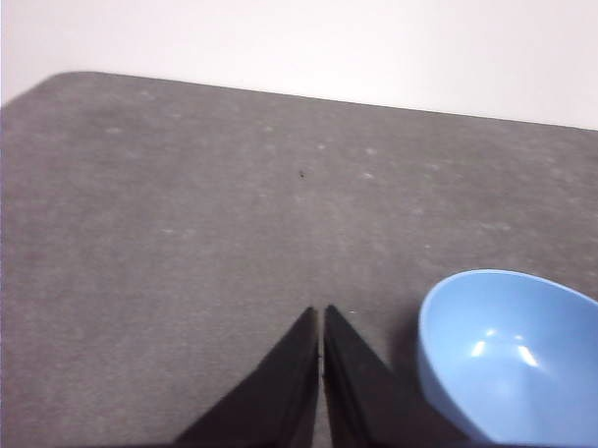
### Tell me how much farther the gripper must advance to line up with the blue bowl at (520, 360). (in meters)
That'd be 0.129 meters.

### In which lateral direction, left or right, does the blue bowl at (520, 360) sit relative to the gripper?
Right, no doubt.

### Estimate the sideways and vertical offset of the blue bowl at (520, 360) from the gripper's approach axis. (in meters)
It's 0.126 meters right and 0.117 meters down in the gripper's frame.

